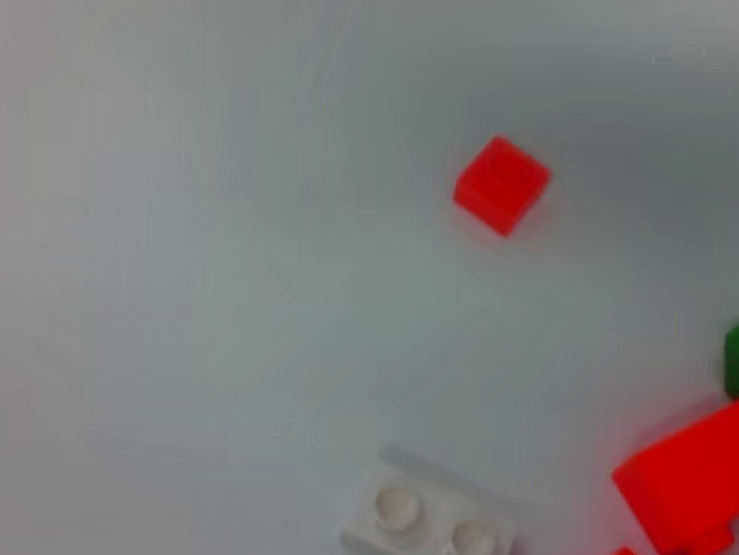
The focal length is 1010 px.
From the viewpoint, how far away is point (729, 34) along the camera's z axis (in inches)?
10.01

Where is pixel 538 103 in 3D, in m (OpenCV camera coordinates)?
(0.041, -0.042, 0.243)

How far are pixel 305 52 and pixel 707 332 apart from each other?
0.375 feet

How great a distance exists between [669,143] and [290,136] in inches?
3.54

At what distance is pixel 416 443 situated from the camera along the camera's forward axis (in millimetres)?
208

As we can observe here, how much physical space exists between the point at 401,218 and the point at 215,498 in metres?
0.07

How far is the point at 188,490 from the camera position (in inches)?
7.96

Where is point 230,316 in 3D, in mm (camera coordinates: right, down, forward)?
(-30, 8, 218)

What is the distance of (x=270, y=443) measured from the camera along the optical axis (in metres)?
0.21

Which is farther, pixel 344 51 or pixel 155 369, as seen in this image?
pixel 344 51

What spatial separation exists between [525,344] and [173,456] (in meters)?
0.08

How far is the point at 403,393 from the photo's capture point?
21.2 centimetres

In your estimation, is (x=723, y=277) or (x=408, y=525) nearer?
(x=408, y=525)

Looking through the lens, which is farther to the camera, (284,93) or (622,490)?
(284,93)

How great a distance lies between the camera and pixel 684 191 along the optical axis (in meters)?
0.23

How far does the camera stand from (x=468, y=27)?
25.1 centimetres

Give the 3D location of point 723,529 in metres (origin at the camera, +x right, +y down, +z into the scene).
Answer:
(0.068, 0.048, 0.192)

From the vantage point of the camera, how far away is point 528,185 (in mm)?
225

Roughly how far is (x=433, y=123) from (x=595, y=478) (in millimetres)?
90

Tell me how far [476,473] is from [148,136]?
0.11 metres

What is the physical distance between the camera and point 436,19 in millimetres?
252
